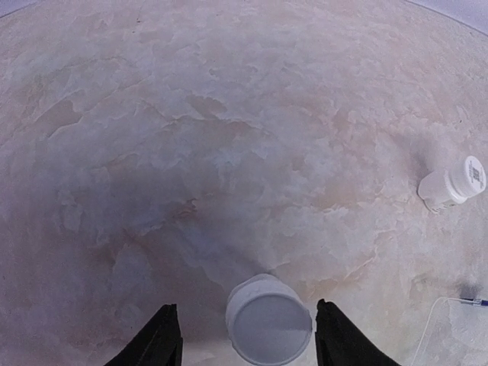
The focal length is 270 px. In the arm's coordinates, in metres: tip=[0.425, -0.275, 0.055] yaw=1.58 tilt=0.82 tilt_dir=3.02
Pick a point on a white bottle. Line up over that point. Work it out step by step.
White bottle: at (444, 188)
Going straight down, the gripper lands at: (248, 316)
Offset right in the picture ≈ 0.136 m
Offset up in the picture ≈ 0.060 m
Picture right, in the arm's axes = (cos(yaw), sin(yaw)) = (cos(1.58), sin(1.58)) = (-0.009, 1.000)
Picture up, in the arm's axes = (-sin(yaw), cos(yaw)) = (-1.000, -0.009)
Move = offset right × picture right + offset up × picture up = 0.136 × (-0.009, 1.000) + 0.060 × (-1.000, -0.009) = (-0.061, 0.135) m
New position = tip + move = (0.425, -0.275) + (-0.061, 0.135) = (0.364, -0.140) m
Length of the move = √((-0.061)² + 0.135²) = 0.148 m
Already lined up (within 0.02 m)? 0.148 ≥ 0.02, so no
